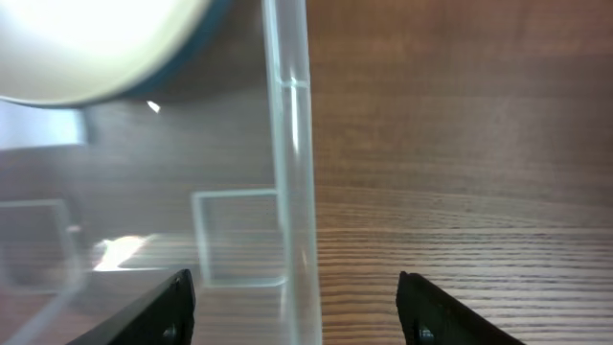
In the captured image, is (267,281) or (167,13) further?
(267,281)

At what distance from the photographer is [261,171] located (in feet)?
0.731

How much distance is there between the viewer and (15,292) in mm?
249

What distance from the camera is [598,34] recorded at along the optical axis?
0.651 feet

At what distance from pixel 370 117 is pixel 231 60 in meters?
0.101

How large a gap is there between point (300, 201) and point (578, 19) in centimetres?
21.6

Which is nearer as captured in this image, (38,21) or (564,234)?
(38,21)

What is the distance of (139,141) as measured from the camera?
0.220 metres

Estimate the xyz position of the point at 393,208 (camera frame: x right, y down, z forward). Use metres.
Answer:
(0.065, 0.027, 0.226)

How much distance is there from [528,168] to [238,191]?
0.677 feet

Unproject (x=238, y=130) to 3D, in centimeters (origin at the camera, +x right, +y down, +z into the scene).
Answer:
(-4.6, -2.8, 21.7)

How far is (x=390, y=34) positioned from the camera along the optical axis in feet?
0.663

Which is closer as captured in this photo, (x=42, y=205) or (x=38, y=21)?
(x=38, y=21)

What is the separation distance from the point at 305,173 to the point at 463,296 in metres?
0.156

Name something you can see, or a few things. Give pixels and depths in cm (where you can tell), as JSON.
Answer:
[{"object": "clear wall", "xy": [286, 144]}, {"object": "cream bowl", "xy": [86, 38], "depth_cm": 18.7}]

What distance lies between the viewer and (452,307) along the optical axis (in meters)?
0.068

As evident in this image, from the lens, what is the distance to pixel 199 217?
231 mm

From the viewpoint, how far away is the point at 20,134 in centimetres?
22.1
